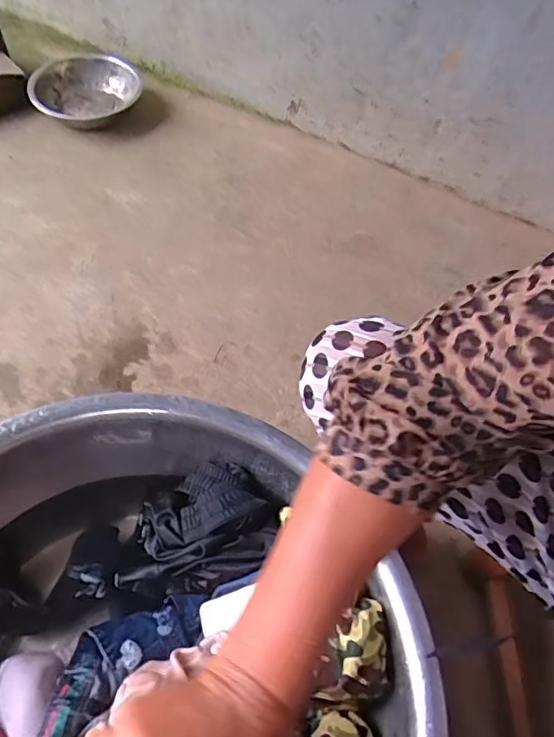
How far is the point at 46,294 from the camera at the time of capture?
3.342 feet

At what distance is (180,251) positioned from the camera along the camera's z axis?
1114 mm

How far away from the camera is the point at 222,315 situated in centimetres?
102.7

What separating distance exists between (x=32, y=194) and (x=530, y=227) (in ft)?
3.69

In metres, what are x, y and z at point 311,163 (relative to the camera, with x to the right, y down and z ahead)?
(0.088, -0.522, 1.348)

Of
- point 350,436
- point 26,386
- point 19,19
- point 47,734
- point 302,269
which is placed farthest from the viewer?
point 19,19

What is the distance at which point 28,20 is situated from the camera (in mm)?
1562

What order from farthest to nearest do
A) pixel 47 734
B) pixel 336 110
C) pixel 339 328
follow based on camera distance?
1. pixel 336 110
2. pixel 47 734
3. pixel 339 328

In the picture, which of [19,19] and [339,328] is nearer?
[339,328]

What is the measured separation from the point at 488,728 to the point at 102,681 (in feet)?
1.61

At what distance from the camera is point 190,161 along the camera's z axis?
1.27 metres

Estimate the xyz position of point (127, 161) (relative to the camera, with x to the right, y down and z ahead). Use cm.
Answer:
(-34.9, -48.2, 123.7)

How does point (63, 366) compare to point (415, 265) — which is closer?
point (63, 366)

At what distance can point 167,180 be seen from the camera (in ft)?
4.03

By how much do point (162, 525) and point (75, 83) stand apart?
122.5 centimetres

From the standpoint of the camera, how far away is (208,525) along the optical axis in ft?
2.23

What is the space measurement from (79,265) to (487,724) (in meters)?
1.01

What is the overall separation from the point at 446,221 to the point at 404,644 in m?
0.94

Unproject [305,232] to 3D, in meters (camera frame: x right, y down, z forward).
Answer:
(0.065, -0.307, 1.195)

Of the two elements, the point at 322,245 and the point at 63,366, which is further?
the point at 322,245

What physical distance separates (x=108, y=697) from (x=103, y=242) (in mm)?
831

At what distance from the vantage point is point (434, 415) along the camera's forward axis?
31.7 centimetres

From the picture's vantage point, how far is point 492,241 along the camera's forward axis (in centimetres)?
119.8
